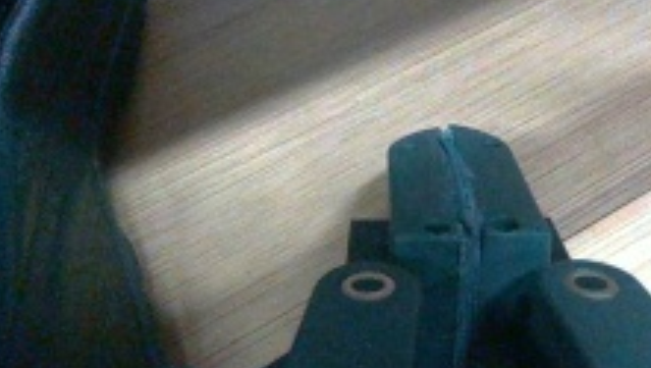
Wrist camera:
distance from camera to pixel (646, 133):
12 cm
depth to pixel (354, 54):
14 cm
pixel (222, 310) observed depth:
10 cm
3D dist pixel (410, 172) to pixel (405, 45):
6 cm
pixel (139, 45) z distance from camera:
15 cm
nearer item, pixel (434, 301) vs pixel (405, 45):
pixel (434, 301)
distance from pixel (222, 310) to pixel (646, 133):
8 cm
